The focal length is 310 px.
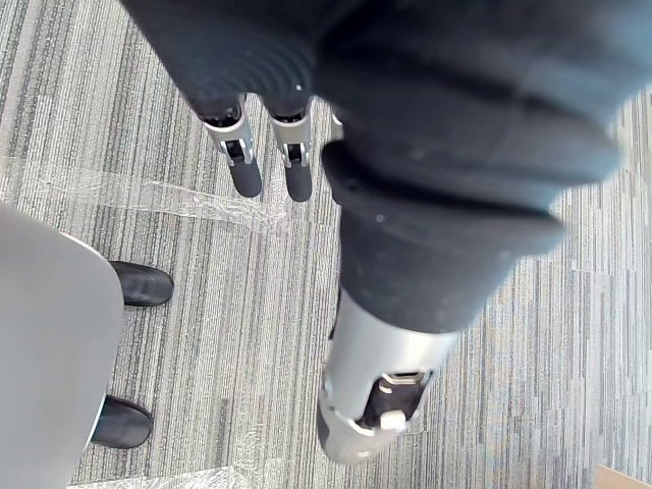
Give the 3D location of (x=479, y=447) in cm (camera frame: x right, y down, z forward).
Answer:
(40.5, 54.7, 86.9)

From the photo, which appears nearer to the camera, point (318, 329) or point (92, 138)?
point (92, 138)

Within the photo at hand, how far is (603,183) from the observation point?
4.033ft

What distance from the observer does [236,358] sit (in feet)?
1.944

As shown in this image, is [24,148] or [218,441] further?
[218,441]

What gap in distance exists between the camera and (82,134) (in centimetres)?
50.4

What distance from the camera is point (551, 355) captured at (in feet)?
3.371

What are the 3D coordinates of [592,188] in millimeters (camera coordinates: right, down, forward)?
(987, -246, 1186)

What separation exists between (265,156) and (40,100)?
360mm

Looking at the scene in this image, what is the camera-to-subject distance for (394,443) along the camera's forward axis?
0.739m

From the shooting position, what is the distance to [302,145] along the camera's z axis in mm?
150

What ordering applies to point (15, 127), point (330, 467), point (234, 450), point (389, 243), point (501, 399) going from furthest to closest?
point (501, 399), point (330, 467), point (234, 450), point (15, 127), point (389, 243)

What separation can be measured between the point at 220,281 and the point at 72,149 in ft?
1.037

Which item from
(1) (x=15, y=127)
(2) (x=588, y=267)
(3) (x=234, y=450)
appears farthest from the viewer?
(2) (x=588, y=267)

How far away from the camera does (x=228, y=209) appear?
59.6 centimetres

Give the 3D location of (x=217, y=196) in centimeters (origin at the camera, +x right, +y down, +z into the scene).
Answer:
(-22.5, -10.9, 58.9)

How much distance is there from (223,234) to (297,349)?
0.280 m

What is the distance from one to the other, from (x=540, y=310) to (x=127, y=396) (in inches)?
44.45

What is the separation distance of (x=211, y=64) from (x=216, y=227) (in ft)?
1.830

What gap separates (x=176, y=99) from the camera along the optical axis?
56.6cm

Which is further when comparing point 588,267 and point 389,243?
point 588,267

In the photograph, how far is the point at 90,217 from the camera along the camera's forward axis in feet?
1.654

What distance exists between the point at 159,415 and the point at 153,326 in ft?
0.504
